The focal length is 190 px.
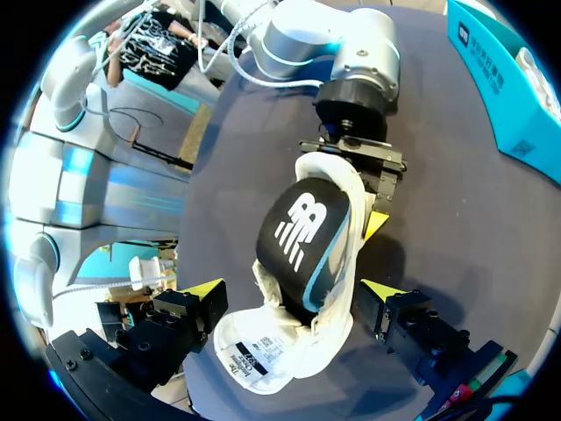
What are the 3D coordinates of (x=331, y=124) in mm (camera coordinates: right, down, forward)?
(41, -98, 178)

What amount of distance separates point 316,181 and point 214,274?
0.295 m

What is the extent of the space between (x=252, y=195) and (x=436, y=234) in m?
0.291

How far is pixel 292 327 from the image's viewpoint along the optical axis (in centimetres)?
16.7

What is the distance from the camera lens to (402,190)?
0.694ft

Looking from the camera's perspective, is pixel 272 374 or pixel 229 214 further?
pixel 229 214

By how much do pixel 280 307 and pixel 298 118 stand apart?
0.960 feet

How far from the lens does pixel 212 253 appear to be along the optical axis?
13.50 inches

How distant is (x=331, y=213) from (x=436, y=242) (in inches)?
6.60

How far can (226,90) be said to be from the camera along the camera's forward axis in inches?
16.31

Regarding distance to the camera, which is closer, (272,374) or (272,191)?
(272,374)

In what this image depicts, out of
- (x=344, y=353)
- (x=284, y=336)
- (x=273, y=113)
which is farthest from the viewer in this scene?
(x=273, y=113)

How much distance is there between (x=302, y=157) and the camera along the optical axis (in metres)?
0.143

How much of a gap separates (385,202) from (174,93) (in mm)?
2541

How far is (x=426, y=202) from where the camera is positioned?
7.68 inches

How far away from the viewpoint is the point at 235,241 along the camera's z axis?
0.319 meters

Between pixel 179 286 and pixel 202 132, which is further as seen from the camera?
pixel 202 132

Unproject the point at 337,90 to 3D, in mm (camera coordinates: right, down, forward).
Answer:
(39, -109, 131)

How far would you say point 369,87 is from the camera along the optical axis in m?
0.125

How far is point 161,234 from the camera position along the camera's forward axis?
2.170 ft

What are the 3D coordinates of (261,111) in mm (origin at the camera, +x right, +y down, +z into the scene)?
(-65, -215, 337)

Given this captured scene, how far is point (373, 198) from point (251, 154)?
235mm

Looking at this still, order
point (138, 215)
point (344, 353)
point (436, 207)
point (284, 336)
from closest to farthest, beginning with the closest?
point (284, 336), point (436, 207), point (344, 353), point (138, 215)
